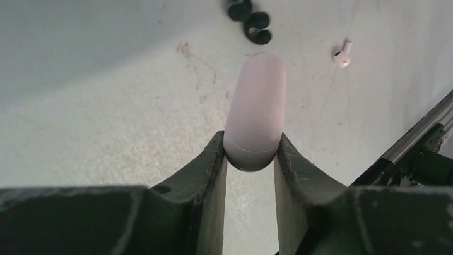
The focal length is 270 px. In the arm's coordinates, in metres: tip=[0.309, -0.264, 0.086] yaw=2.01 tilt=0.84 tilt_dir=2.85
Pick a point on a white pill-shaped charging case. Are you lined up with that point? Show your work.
White pill-shaped charging case: pixel (255, 105)
Going straight down, the gripper lands at: (194, 103)
Gap right in the picture ~ -0.014 m, ignoring height (the point only appears right of the landing spot because of the viewpoint)
Gap up in the picture ~ 0.025 m
Picture right, in the arm's axes = (cos(yaw), sin(yaw)) = (cos(2.01), sin(2.01)) = (-0.425, 0.905)
Picture up, in the arm's axes = (-sin(yaw), cos(yaw)) = (-0.905, -0.425)
Move = gap right * picture right + gap up * picture up = -0.014 * (-0.425, 0.905) + 0.025 * (-0.905, -0.425) = (-0.017, -0.023) m
Goal = tip + move = (0.309, -0.264) + (-0.017, -0.023) = (0.292, -0.287) m
Length of the move = sqrt((-0.017)**2 + (-0.023)**2) = 0.029 m
Lined up (within 0.02 m)? 0.029 >= 0.02, so no
